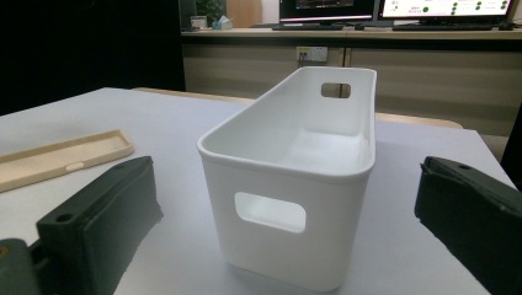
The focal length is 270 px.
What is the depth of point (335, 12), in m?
1.661
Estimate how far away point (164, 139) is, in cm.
39.7
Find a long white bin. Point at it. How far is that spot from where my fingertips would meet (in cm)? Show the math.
Where the fingertips would meet: pixel (281, 167), depth: about 11.2 cm
Long white bin: pixel (288, 153), depth: about 34.2 cm
Ahead = object depth - fingertip depth = 34.2 - 11.2 = 23.0 cm
Right of the fingertips: about 2.8 cm
Down from the fingertips: about -0.1 cm
Distance = sqrt(ahead^2 + right^2 + down^2) = sqrt(23.0^2 + 2.8^2 + (-0.1)^2) = 23.2 cm
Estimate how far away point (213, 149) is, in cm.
17.4
